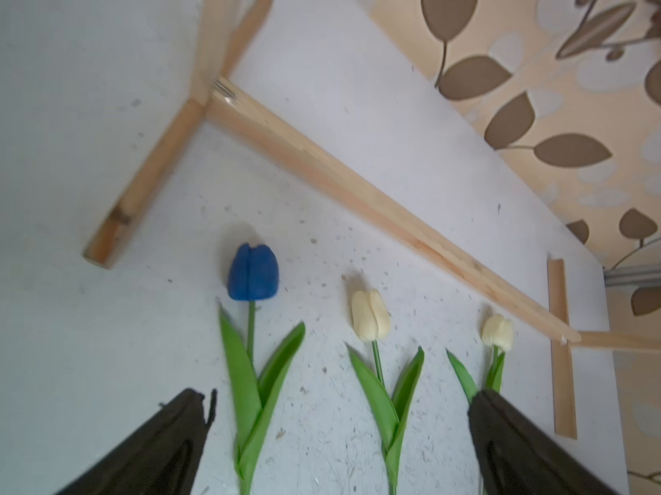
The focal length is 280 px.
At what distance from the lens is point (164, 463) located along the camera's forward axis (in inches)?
2.97

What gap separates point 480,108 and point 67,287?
0.559m

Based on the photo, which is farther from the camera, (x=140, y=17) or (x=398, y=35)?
(x=398, y=35)

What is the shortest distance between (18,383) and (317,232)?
0.210m

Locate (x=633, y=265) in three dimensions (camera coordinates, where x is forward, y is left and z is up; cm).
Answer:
(64.7, -74.0, -4.2)

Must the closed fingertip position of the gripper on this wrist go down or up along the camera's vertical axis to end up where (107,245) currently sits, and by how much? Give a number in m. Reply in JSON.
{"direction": "up", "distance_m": 0.051}

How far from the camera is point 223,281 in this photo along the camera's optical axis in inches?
8.55

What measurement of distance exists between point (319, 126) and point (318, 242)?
122 millimetres

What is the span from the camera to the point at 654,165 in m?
0.442

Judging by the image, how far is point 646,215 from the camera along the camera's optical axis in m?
0.525

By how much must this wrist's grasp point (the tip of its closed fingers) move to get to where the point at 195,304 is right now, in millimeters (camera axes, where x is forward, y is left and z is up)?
(109, 101, 12)

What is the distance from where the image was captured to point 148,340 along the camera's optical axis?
0.186 m

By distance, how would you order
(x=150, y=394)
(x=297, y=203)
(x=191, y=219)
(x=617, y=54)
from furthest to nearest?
(x=617, y=54)
(x=297, y=203)
(x=191, y=219)
(x=150, y=394)

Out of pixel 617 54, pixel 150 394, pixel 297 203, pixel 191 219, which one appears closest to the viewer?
pixel 150 394

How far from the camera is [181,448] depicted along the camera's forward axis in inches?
3.26

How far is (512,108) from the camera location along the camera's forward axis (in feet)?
1.450

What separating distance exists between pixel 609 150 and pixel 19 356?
0.733 m

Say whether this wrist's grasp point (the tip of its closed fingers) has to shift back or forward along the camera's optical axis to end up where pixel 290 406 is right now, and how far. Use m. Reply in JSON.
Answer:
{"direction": "forward", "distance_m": 0.127}

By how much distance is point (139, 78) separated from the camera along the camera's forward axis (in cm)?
21.8

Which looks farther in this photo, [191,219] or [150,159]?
[191,219]

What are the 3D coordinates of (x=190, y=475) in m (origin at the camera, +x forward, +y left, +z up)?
(0.087, 0.043, -0.066)

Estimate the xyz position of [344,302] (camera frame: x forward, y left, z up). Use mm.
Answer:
(267, -14, -49)

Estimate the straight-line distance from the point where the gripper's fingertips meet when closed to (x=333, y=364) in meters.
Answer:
0.160

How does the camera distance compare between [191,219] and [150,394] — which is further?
[191,219]

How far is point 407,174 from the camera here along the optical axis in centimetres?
35.4

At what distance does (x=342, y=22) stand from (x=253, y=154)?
23.4 cm

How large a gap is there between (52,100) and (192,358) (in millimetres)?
185
